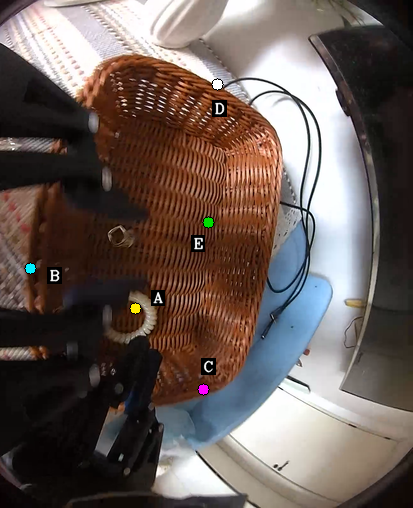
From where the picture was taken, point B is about 0.08 m away.
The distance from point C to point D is 0.37 m.
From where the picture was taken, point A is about 0.16 m away.
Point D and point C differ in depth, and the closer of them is point C.
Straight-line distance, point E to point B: 0.17 m.
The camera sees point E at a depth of 0.20 m.
